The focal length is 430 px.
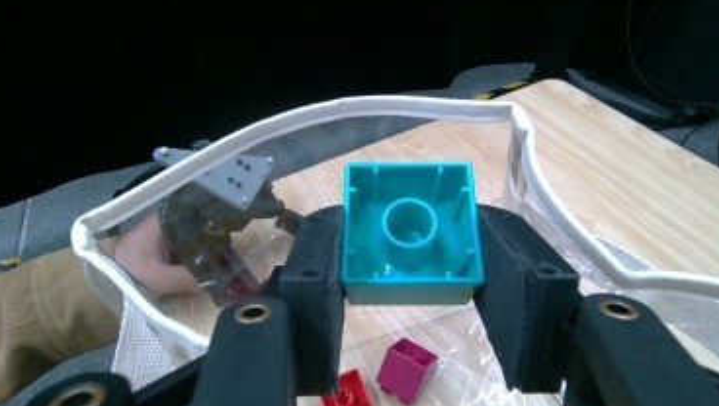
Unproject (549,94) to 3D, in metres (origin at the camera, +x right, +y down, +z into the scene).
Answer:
(0.257, -0.146, 0.565)

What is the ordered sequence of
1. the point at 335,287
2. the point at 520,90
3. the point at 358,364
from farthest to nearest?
the point at 520,90 > the point at 358,364 > the point at 335,287

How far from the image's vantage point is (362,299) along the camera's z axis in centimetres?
9.8

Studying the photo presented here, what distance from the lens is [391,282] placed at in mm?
91

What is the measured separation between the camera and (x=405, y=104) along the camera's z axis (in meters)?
0.210

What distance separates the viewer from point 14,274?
349 mm

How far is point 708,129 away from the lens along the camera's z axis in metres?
1.420

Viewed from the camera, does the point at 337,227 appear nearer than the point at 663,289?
Yes

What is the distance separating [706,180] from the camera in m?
0.426

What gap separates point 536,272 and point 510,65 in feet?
5.635

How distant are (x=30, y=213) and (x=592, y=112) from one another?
176.1 cm

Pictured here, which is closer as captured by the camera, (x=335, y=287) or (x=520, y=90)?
(x=335, y=287)

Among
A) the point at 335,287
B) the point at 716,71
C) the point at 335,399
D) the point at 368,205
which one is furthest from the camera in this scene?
the point at 716,71

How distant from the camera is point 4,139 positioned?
1.120m

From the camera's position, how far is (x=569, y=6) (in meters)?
1.360

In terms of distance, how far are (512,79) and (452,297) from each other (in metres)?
1.632

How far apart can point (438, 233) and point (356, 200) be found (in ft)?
0.075

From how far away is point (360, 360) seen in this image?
1.101 feet

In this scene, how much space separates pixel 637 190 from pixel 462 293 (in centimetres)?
42.6

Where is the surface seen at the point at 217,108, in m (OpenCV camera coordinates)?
(-0.416, -0.279, 1.264)

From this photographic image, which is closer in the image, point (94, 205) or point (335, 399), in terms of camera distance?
point (335, 399)

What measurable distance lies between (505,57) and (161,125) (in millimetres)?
1201

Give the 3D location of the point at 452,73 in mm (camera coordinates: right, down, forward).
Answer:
(332, -464, 1513)
